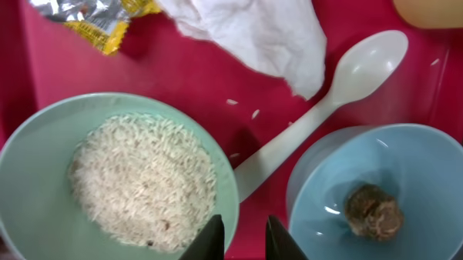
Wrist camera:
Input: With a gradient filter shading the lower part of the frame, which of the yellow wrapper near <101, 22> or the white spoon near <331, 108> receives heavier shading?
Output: the white spoon
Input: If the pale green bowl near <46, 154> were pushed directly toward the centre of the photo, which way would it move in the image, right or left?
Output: right
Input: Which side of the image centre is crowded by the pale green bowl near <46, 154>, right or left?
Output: left
